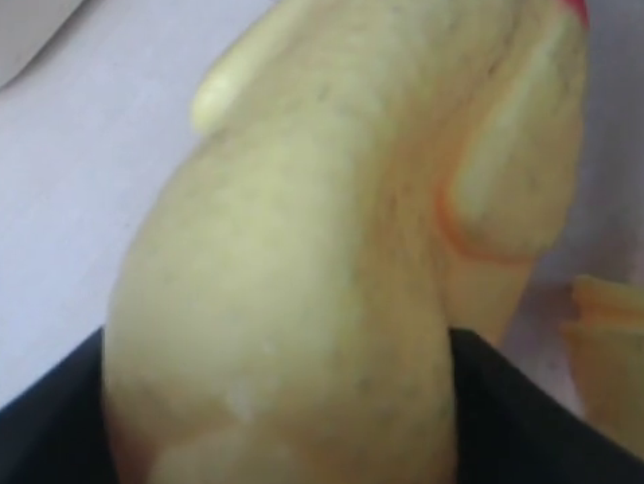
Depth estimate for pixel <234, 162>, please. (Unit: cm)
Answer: About 9.7 cm
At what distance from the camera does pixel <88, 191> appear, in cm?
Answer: About 17.2 cm
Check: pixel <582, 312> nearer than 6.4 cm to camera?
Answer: No
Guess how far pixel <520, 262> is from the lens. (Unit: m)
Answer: About 0.125 m
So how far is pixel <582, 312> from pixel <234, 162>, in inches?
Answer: About 3.1 in
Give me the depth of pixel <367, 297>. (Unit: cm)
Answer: About 8.8 cm
